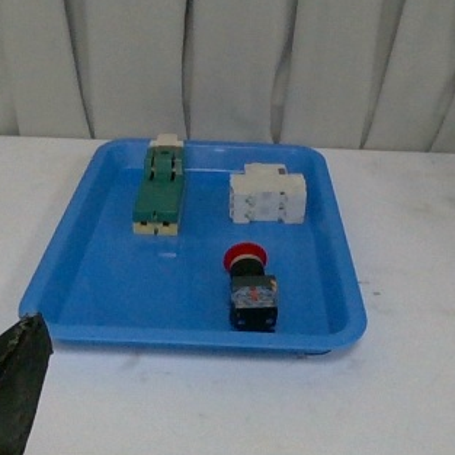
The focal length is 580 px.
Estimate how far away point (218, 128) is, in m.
0.713
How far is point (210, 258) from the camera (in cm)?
54.6
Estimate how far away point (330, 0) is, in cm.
61.5
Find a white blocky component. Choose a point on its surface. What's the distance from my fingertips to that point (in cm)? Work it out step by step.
Where the fingertips would meet: at (272, 322), depth ≈ 10.2 cm
White blocky component: at (266, 192), depth ≈ 58.8 cm
Forward = object depth - fingertip depth = 58.8 - 10.2 = 48.6 cm
Right of the fingertips ≈ 3.6 cm
Down from the fingertips ≈ -2.9 cm
Distance = sqrt(forward^2 + right^2 + down^2) = sqrt(48.6^2 + 3.6^2 + (-2.9)^2) = 48.8 cm
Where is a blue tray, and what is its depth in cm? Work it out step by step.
Location: (108, 285)
Edges: (51, 239), (347, 251)
Size in the image = sqrt((347 - 51)^2 + (251 - 239)^2) = 296 px
True size ≈ 25.9 cm
Distance from the camera = focal length * true size / size in the image = 580 * 25.9 / 296 = 50.8 cm
